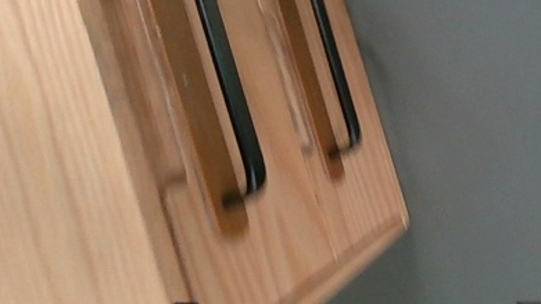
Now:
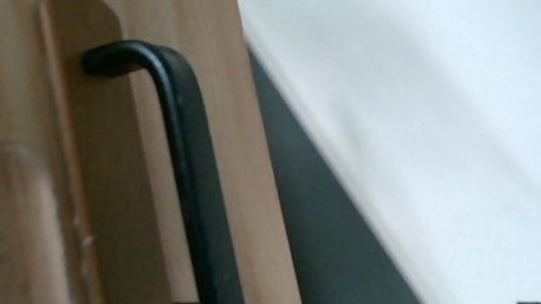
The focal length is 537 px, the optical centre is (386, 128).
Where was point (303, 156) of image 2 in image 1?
out of view
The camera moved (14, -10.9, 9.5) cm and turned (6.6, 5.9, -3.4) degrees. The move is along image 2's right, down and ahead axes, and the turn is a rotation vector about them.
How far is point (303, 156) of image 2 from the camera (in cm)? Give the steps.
Match in image 1: out of view, so can't triangulate
Depth by eye ≈ 43.7 cm
